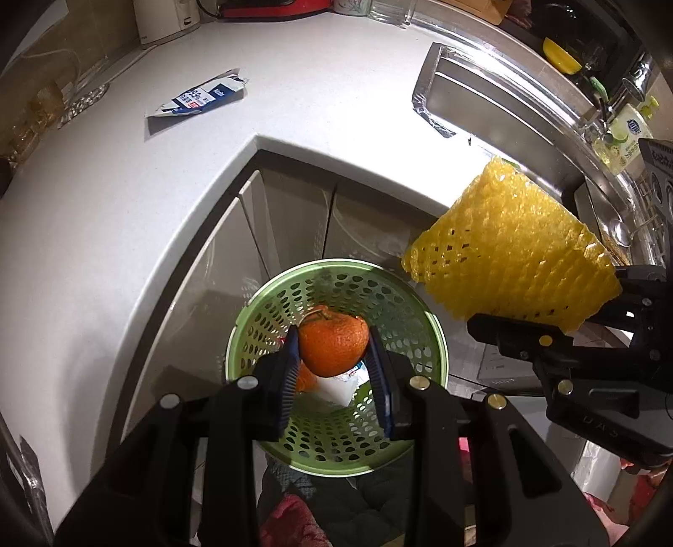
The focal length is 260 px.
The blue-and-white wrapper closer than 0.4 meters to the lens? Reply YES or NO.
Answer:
YES
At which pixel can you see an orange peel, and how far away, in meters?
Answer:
(333, 345), 0.10 meters
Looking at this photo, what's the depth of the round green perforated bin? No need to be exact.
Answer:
Around 0.35 meters
